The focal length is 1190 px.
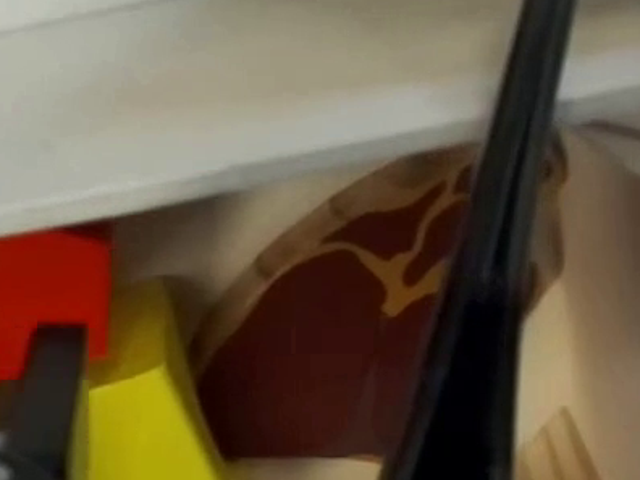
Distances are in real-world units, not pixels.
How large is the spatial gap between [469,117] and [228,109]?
3.5 centimetres

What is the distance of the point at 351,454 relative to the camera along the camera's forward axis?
0.260 metres

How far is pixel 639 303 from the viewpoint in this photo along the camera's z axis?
20.0cm

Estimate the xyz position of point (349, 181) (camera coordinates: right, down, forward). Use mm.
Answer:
(5, -11, 234)

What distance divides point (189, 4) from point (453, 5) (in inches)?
1.88

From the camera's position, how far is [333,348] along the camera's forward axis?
0.795ft

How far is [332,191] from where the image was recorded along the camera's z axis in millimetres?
234

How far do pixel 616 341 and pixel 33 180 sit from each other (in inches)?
4.33

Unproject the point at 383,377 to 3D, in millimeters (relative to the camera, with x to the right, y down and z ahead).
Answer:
(13, 28, 249)

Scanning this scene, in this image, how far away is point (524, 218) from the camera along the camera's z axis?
0.507 ft

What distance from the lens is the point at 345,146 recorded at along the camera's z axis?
0.161 m

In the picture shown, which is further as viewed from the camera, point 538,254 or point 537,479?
point 537,479

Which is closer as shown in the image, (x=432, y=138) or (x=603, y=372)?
(x=432, y=138)

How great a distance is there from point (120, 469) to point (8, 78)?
3.15 inches

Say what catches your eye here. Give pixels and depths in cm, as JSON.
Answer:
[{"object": "spoon", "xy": [509, 206], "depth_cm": 15.4}]

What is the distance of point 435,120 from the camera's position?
0.529ft

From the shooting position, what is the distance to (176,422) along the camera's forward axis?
0.730ft

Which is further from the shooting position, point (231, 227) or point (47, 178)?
point (231, 227)
